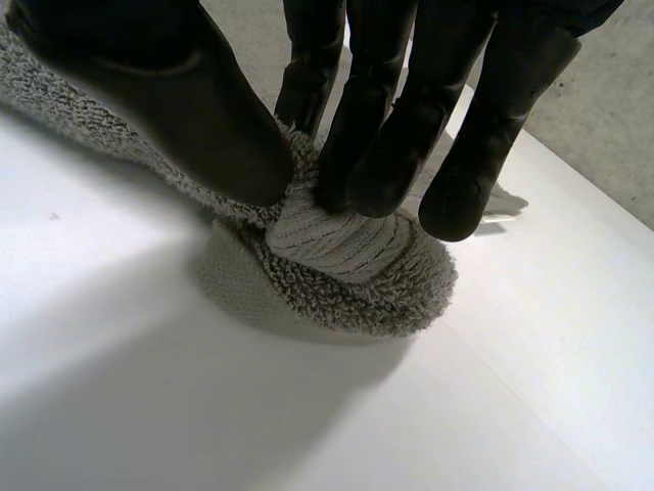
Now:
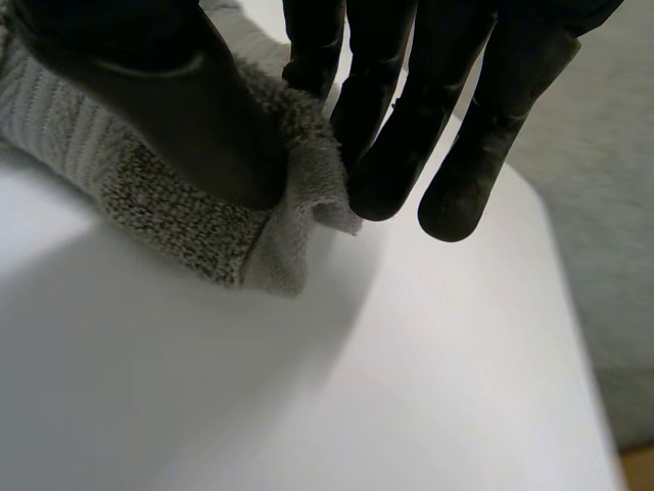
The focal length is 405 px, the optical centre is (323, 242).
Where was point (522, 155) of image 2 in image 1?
out of view
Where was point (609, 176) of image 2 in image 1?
out of view
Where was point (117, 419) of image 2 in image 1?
out of view
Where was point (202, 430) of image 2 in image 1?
out of view
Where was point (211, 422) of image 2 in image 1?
out of view
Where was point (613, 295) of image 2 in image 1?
out of view
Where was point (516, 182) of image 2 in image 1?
out of view
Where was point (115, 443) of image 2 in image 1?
out of view
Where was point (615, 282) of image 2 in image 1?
out of view
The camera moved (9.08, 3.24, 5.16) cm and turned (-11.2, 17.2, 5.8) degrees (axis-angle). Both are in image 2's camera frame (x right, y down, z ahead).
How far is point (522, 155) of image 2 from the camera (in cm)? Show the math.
Same point in image 1: out of view, so can't triangulate
Depth by eye ≈ 61.7 cm
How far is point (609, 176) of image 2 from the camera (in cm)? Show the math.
Same point in image 1: out of view, so can't triangulate
Depth by eye ≈ 59.2 cm
